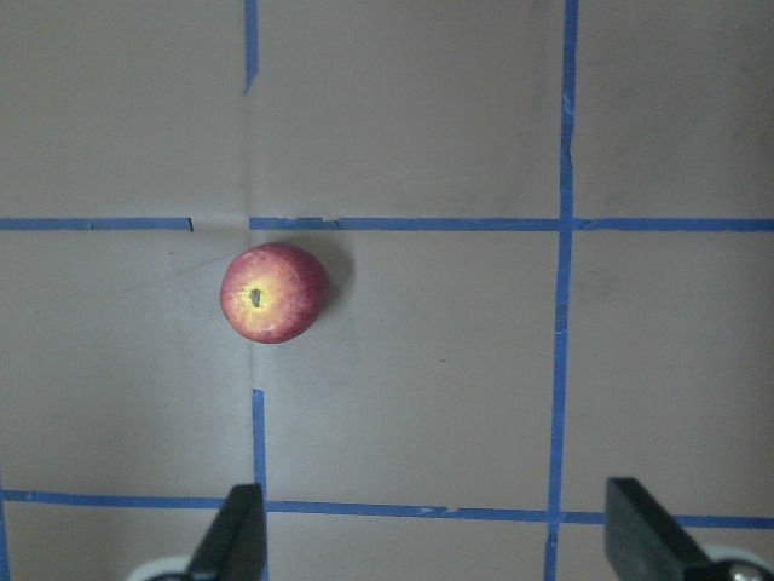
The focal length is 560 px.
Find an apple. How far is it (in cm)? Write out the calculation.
Pixel: (275, 283)
Opposite edges: (250, 338), (295, 247)
Span in pixels = √((295 - 250)² + (338 - 247)²) = 102 px
Real span ≈ 7.2 cm
Distance from the camera = focal length · real span / span in pixels = 560 · 7.2 / 102 = 39.5 cm
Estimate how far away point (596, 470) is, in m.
0.454
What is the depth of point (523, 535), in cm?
46.5
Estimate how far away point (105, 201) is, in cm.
45.0
